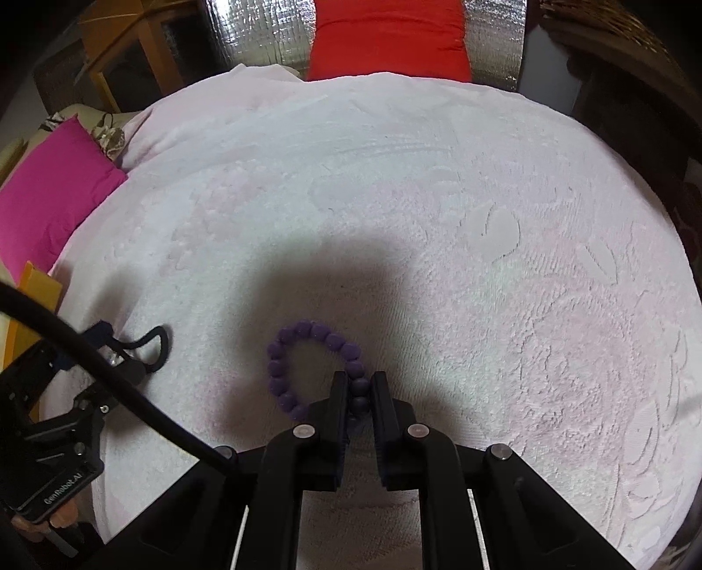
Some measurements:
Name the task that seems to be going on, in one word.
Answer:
Grasping
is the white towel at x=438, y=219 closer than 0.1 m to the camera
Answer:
No
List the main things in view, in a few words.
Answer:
Beaded bracelet, white cloth, red and pink cushions, black grippers
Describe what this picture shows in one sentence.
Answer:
A black gripper is at a purple beaded bracelet lying on a white textured cloth, with another black device at the left and red and pink cushions in the background.
